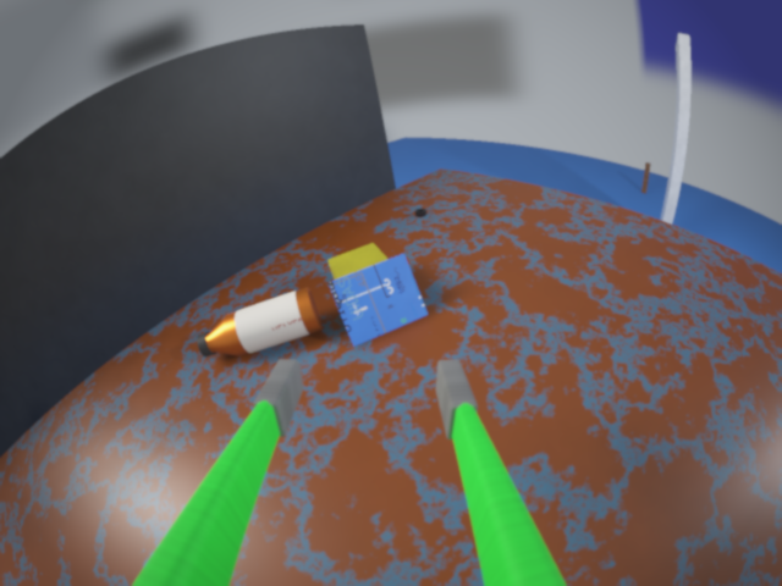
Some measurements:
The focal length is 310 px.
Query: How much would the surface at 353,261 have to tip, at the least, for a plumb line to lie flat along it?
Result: 90°
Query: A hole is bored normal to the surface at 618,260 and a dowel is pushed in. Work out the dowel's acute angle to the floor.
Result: 90°
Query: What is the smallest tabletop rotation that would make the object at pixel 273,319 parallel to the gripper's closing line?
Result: 16°
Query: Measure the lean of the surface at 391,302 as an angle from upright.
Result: 36°
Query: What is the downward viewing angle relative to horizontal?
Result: 37°
